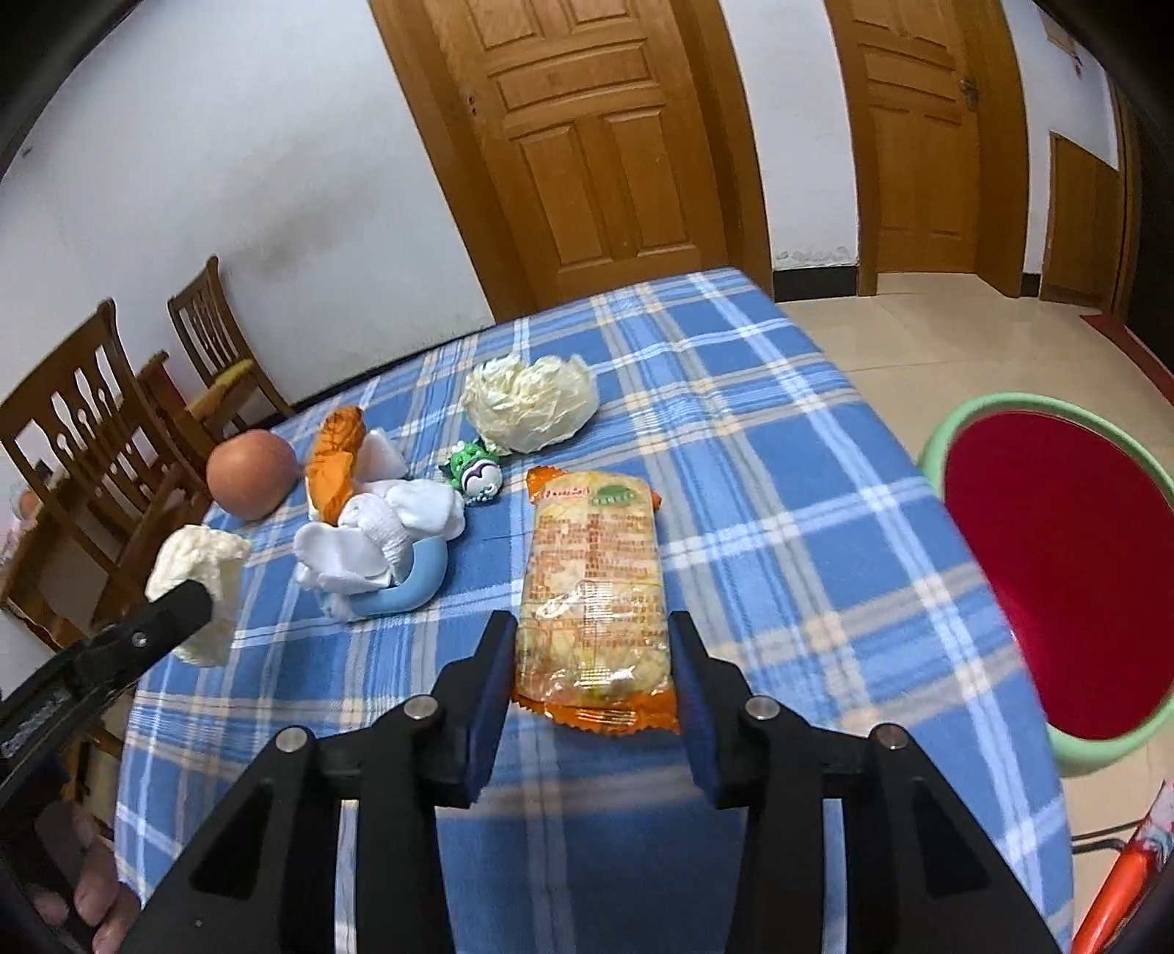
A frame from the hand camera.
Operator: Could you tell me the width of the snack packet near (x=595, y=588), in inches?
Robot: 1.6 in
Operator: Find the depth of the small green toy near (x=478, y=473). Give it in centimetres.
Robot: 21.5 cm
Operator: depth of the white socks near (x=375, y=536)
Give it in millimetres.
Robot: 179 mm
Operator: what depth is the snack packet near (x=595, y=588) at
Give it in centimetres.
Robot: 11.9 cm
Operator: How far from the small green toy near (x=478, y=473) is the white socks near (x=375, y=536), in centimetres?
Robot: 6.0 cm
